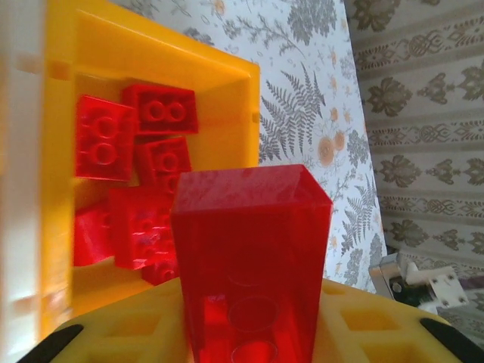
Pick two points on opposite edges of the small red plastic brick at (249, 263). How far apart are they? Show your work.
True size ≈ 3.2 cm
Edges: (178, 263), (324, 263)
Size in pixels = 324 - 178 = 146 px
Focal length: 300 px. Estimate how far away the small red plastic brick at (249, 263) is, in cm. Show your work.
Distance = focal length × true size / size in pixels = 300 × 3.2 / 146 = 6.6 cm
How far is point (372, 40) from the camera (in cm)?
47.3
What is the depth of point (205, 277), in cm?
6.5
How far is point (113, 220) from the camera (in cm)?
17.7
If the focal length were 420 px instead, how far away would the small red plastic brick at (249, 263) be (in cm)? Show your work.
Distance = focal length × true size / size in pixels = 420 × 3.2 / 146 = 9.2 cm
